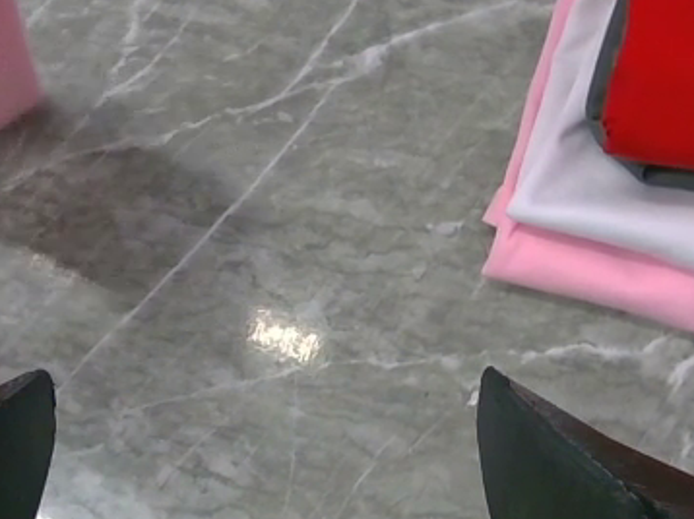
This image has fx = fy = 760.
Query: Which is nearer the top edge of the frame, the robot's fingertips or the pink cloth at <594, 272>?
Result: The pink cloth at <594, 272> is nearer the top of the frame than the robot's fingertips.
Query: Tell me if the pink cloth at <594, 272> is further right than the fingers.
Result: yep
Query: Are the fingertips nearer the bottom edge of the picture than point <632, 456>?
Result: Nope.
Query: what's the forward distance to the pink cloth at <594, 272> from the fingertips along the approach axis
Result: 0.140m in the pointing direction.
